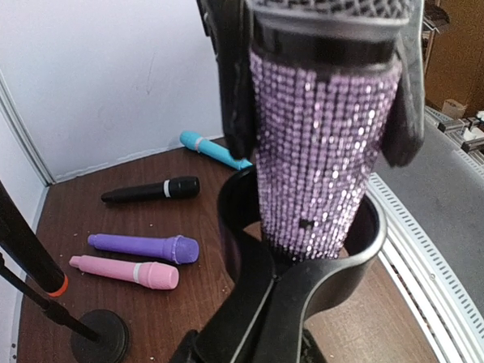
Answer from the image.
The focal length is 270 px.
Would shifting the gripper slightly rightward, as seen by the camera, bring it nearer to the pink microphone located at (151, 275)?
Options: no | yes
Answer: no
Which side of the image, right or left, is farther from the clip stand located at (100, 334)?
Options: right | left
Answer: right
